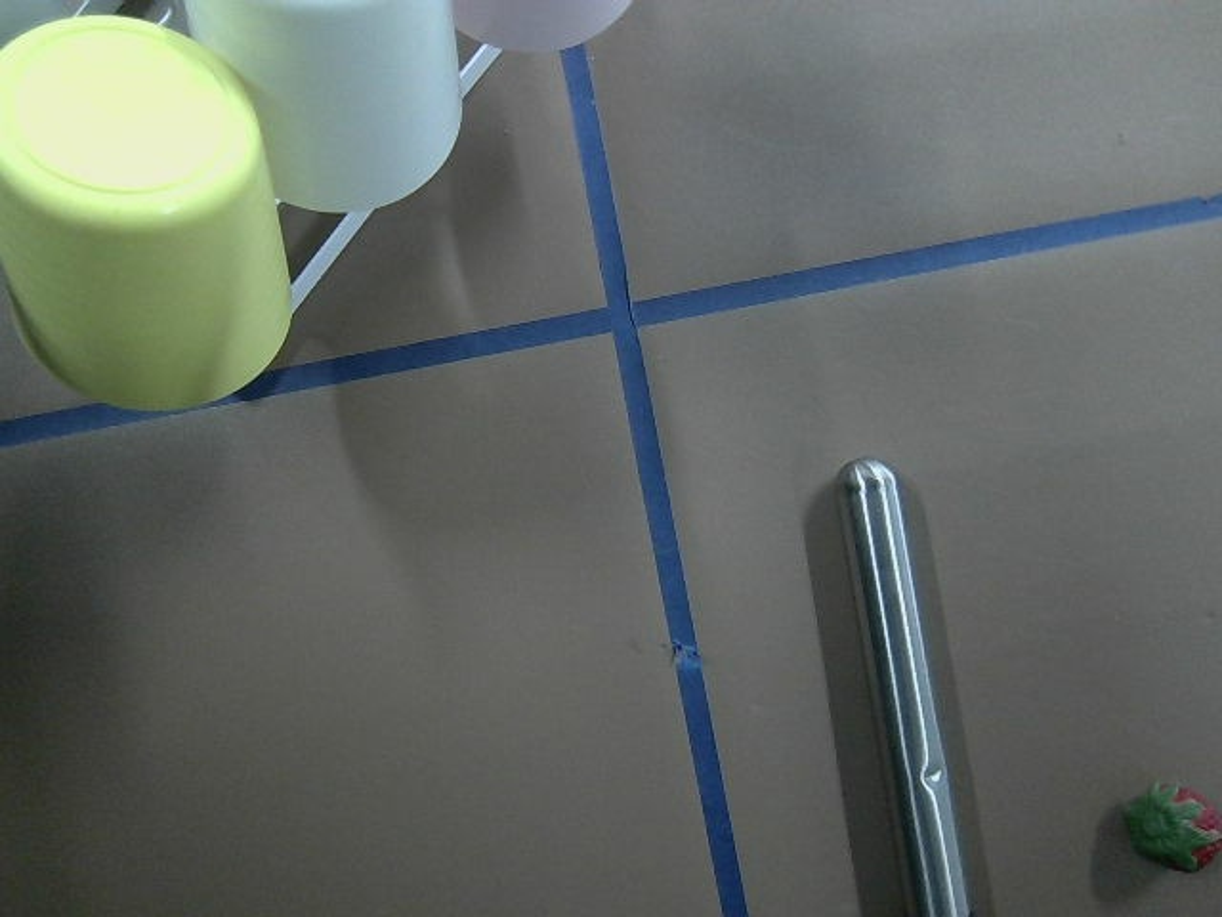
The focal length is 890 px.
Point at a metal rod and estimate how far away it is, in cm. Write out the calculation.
Location: (875, 535)
Endpoints: (882, 693), (932, 684)
Span in the image = √((932 − 882)² + (693 − 684)²) = 51 px
Actual span ≈ 1.9 cm
Distance = focal length × actual span / span in the image = 890 × 1.9 / 51 = 33.2 cm
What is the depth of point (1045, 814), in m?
0.35
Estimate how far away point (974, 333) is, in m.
0.34
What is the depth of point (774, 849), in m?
0.34
